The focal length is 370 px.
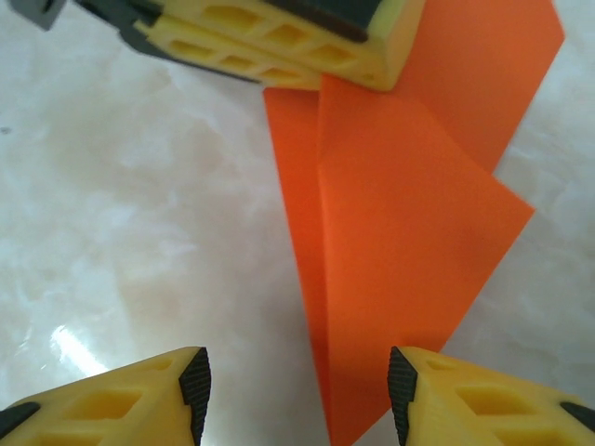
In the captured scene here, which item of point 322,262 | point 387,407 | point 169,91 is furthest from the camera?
point 169,91

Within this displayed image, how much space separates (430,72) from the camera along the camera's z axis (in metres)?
0.16

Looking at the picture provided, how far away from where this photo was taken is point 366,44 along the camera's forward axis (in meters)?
0.07

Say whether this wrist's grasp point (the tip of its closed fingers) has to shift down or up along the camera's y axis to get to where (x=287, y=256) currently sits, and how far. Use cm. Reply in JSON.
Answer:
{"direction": "up", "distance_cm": 2.4}

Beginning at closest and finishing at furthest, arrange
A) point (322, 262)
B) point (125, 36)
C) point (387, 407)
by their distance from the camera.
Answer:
point (125, 36), point (387, 407), point (322, 262)

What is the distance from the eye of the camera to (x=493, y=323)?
13.4cm

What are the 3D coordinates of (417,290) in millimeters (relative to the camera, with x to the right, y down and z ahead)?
(36, 19, 110)

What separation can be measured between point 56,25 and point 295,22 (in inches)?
6.79

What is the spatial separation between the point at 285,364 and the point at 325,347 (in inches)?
0.62

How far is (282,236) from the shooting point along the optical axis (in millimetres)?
145

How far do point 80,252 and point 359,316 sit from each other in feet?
0.37

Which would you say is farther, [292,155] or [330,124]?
[292,155]

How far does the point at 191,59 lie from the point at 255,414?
0.12 meters

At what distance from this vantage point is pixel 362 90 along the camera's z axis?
9.7 centimetres

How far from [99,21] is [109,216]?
0.10 meters

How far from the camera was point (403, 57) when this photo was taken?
9.1 centimetres

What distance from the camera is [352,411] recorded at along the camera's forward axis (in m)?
0.12

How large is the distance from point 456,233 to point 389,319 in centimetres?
3.3

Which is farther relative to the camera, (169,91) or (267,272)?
(169,91)

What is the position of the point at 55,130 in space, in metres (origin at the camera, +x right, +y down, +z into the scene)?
(-0.107, -0.043, 0.160)

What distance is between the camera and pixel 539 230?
142 millimetres

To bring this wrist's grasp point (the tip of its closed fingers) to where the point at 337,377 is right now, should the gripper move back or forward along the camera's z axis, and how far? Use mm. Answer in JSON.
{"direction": "forward", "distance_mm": 25}

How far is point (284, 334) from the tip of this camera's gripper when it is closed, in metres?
0.04

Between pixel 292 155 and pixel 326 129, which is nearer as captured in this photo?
pixel 326 129

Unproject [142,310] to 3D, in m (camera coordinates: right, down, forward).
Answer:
(-0.059, 0.032, 0.139)

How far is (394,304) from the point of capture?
0.361 ft

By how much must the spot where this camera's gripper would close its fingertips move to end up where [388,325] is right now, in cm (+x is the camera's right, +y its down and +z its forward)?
(2.7, -0.5, 1.9)
